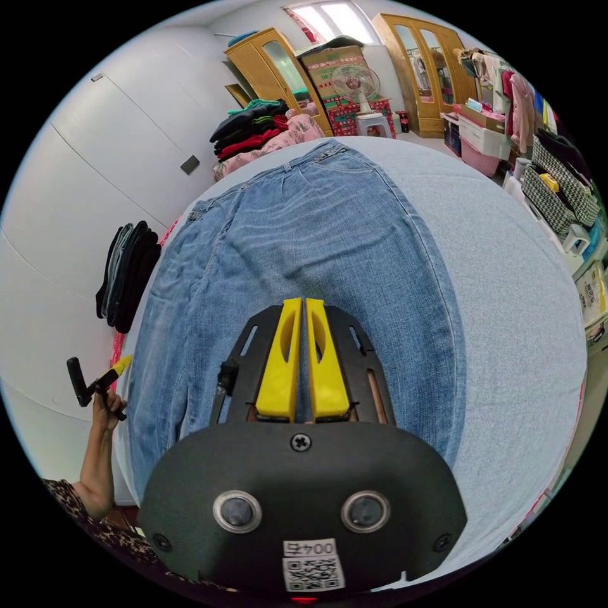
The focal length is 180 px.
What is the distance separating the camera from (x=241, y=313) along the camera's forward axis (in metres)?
0.193

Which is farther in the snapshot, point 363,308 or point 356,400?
point 363,308

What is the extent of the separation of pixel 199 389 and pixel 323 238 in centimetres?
22.7

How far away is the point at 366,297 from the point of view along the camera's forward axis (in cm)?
14.4

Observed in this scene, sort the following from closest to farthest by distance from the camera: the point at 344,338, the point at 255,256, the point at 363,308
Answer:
the point at 344,338 → the point at 363,308 → the point at 255,256

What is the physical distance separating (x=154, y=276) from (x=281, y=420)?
60.0 centimetres

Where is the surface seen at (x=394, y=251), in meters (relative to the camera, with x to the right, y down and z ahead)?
(0.087, -0.056, 0.149)

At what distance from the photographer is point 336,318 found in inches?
3.93

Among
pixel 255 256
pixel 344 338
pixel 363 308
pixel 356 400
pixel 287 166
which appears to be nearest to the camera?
pixel 356 400

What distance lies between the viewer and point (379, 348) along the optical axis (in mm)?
127

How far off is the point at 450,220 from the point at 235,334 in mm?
272

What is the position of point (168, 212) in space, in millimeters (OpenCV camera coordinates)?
(-801, -587, 770)

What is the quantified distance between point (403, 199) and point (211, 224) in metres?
0.370

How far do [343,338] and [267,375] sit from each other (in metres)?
0.041

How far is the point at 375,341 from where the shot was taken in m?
0.129

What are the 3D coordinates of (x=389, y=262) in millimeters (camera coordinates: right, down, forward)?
(80, -45, 148)

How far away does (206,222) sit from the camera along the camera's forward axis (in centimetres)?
36.3

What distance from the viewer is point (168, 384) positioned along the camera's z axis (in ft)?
0.739

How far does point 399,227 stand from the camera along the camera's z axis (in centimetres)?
15.3

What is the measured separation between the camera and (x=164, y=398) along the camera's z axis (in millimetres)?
220

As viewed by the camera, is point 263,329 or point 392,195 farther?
point 392,195

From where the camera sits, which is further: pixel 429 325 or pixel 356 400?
pixel 429 325

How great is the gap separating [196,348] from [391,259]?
236 mm
